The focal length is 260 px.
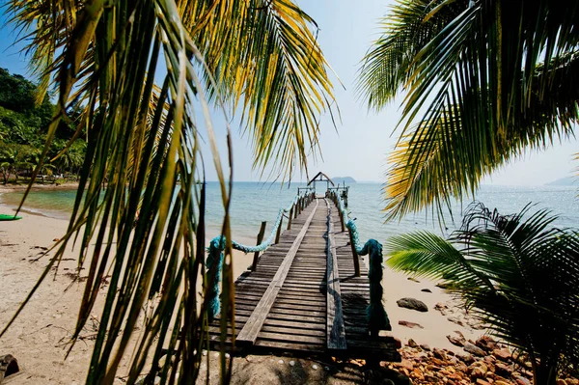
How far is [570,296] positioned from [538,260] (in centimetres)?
42

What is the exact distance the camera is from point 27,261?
962 cm

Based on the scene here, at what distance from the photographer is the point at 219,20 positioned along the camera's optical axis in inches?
65.4

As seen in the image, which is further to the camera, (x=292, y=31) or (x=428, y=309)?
(x=428, y=309)

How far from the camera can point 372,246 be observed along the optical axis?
3811 mm

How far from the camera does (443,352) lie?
18.0 feet

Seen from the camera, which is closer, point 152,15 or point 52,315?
point 152,15

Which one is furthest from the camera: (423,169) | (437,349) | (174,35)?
(437,349)

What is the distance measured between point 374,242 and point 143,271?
12.2 feet

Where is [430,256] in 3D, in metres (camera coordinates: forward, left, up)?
(3.66, -1.97, -0.89)

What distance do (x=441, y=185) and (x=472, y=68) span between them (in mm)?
1158

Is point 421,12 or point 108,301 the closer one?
point 108,301

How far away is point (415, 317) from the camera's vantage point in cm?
739

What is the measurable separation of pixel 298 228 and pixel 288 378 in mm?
9175

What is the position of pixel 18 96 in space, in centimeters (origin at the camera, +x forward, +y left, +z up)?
(5738, 5912, 2108)

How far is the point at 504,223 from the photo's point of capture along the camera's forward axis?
342 cm

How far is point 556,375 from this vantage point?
3.08 m

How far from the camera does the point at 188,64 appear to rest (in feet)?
1.41

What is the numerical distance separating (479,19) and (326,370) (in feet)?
11.9

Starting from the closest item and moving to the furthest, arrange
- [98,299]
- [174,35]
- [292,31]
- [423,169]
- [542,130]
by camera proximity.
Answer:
[174,35] → [292,31] → [423,169] → [542,130] → [98,299]

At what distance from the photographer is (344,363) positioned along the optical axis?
3.31 m

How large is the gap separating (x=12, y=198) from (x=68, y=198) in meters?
8.14

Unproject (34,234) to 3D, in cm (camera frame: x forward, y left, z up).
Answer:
(1418, 1378, -229)
